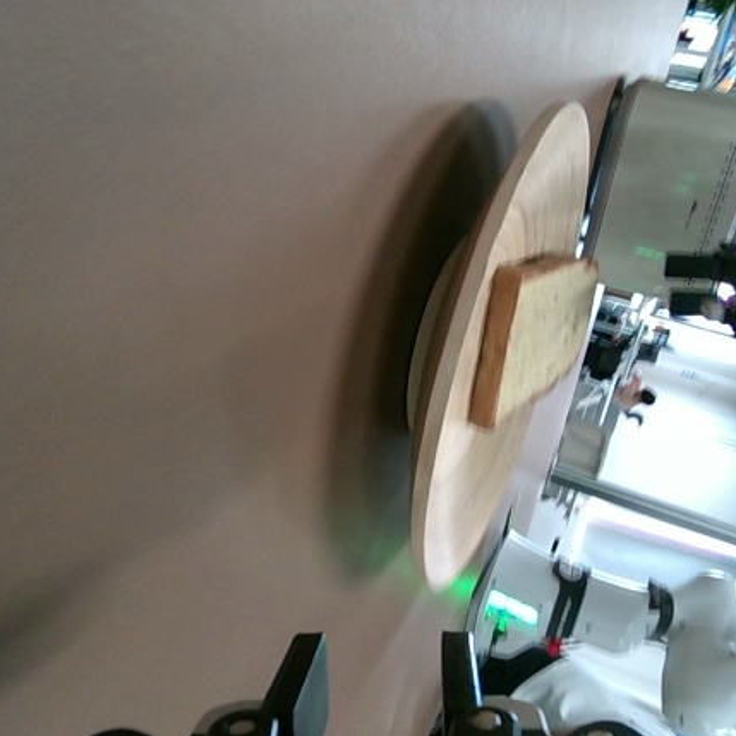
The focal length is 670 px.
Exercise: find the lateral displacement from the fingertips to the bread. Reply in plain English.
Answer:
75 millimetres to the right to line up with the bread.
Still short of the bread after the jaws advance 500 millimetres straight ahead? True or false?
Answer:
false
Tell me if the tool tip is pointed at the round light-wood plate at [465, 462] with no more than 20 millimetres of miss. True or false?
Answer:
false
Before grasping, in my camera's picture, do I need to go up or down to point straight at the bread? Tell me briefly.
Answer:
Up, in its own frame.
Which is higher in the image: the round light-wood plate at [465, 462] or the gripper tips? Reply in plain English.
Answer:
In the image, the round light-wood plate at [465, 462] appears higher than the gripper tips.
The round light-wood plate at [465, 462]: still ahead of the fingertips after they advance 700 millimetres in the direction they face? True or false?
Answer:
false
